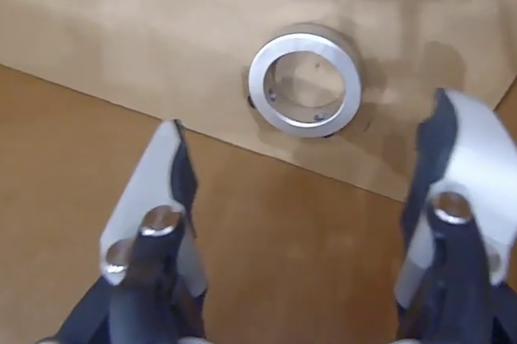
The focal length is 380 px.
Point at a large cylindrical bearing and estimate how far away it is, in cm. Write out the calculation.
Position in the image: (311, 122)
Edge pixels: (248, 80), (362, 80)
Size in the image = 362 - 248 = 114 px
True size ~ 5.0 cm
Depth = focal length * true size / size in the image = 380 * 5.0 / 114 = 16.7 cm
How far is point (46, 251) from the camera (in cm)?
13.5
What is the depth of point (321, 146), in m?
0.195
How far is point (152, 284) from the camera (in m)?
0.071
